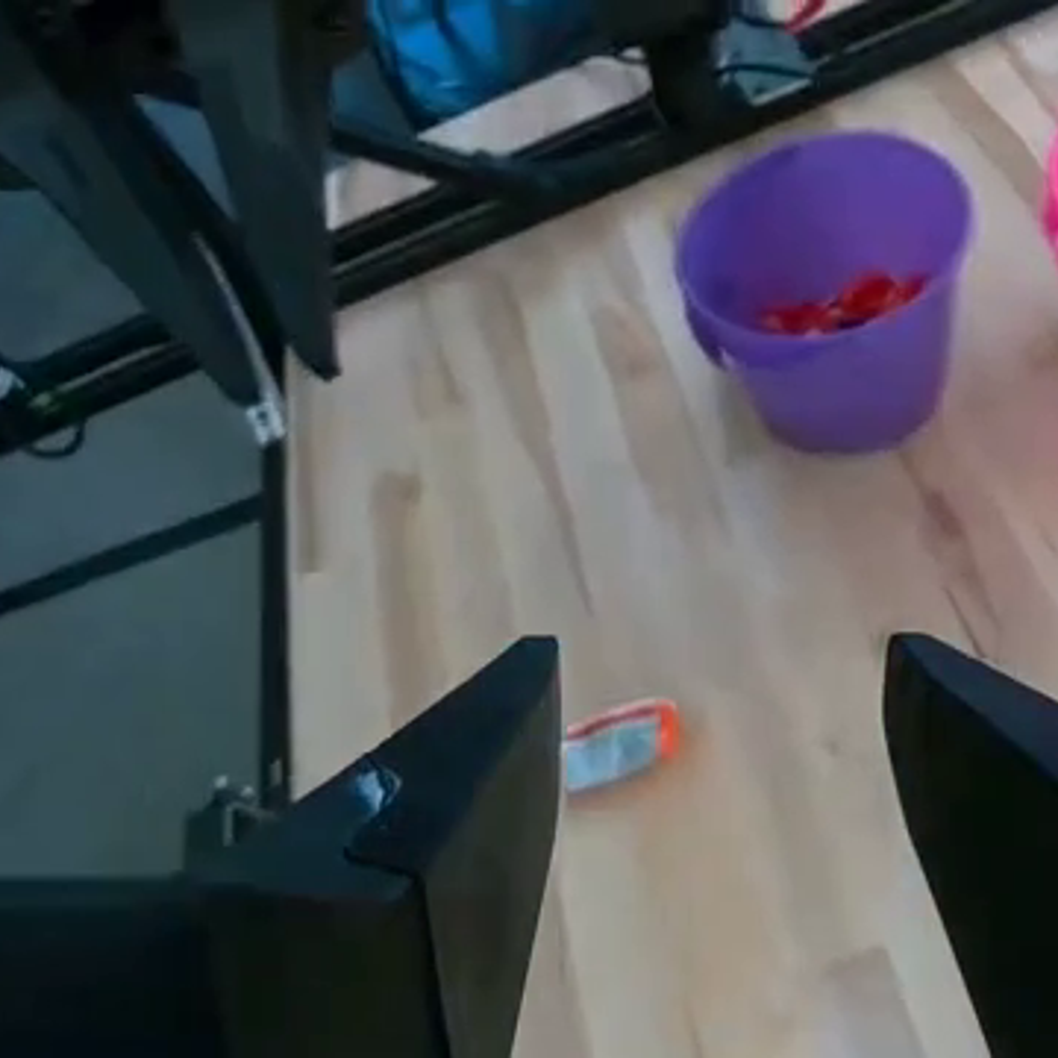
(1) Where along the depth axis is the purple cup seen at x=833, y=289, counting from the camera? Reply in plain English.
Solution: The z-distance from the camera to the purple cup seen at x=833, y=289 is 56.0 centimeters.
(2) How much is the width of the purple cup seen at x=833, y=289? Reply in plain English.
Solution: The real width of the purple cup seen at x=833, y=289 is roughly 14.1 centimeters.
